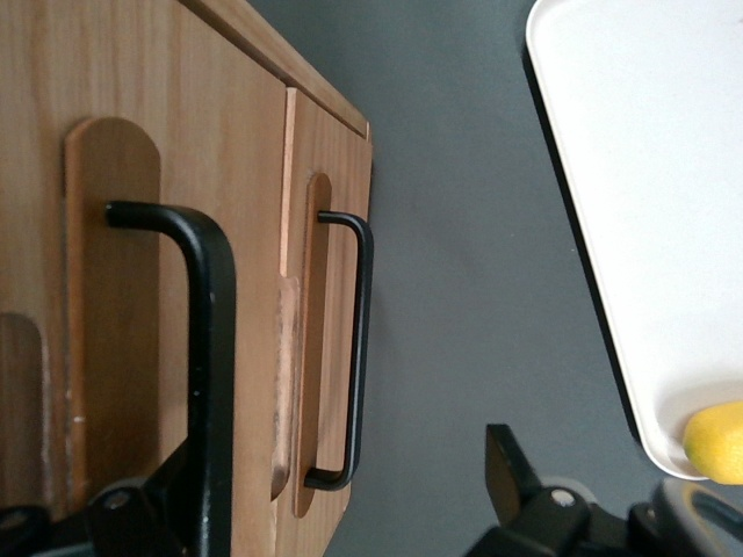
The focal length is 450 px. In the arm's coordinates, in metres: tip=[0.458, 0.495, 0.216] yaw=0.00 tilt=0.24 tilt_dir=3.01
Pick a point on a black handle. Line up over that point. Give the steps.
Black handle: at (202, 505)
Spot straight below the gripper: (431, 314)
Offset right in the picture ≈ -0.024 m
Offset up in the picture ≈ -0.001 m
Picture right, in the arm's axes = (cos(yaw), sin(yaw)) = (cos(0.00), sin(0.00)) = (1.000, 0.000)
Picture up, in the arm's axes = (-sin(yaw), cos(yaw)) = (0.000, 1.000)
Move = offset right × picture right + offset up × picture up = -0.024 × (1.000, 0.000) + (-0.001) × (0.000, 1.000) = (-0.024, -0.001) m
Target = tip + move = (0.458, 0.495) + (-0.024, -0.001) = (0.434, 0.494) m
Length of the move = √((-0.024)² + (-0.001)²) = 0.024 m
Lined up before moving (within 0.02 m)? 0.024 ≥ 0.02, so no
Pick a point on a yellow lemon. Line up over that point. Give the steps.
Yellow lemon: at (713, 434)
Spot straight below the gripper: (431, 314)
Offset right in the picture ≈ 0.199 m
Offset up in the picture ≈ -0.072 m
Picture right, in the arm's axes = (cos(yaw), sin(yaw)) = (cos(0.00), sin(0.00)) = (1.000, 0.000)
Picture up, in the arm's axes = (-sin(yaw), cos(yaw)) = (0.000, 1.000)
Move = offset right × picture right + offset up × picture up = 0.199 × (1.000, 0.000) + (-0.072) × (0.000, 1.000) = (0.199, -0.072) m
Target = tip + move = (0.458, 0.495) + (0.199, -0.072) = (0.657, 0.423) m
Length of the move = √(0.199² + (-0.072)²) = 0.212 m
Lined up before moving (within 0.02 m)? 0.212 ≥ 0.02, so no
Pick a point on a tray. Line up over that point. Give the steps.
Tray: at (641, 76)
Spot straight below the gripper: (431, 314)
Offset right in the picture ≈ 0.155 m
Offset up in the picture ≈ 0.181 m
Picture right, in the arm's axes = (cos(yaw), sin(yaw)) = (cos(0.00), sin(0.00)) = (1.000, 0.000)
Picture up, in the arm's axes = (-sin(yaw), cos(yaw)) = (0.000, 1.000)
Move = offset right × picture right + offset up × picture up = 0.155 × (1.000, 0.000) + 0.181 × (0.000, 1.000) = (0.155, 0.181) m
Target = tip + move = (0.458, 0.495) + (0.155, 0.181) = (0.613, 0.676) m
Length of the move = √(0.155² + 0.181²) = 0.238 m
Lined up before moving (within 0.02 m)? 0.238 ≥ 0.02, so no
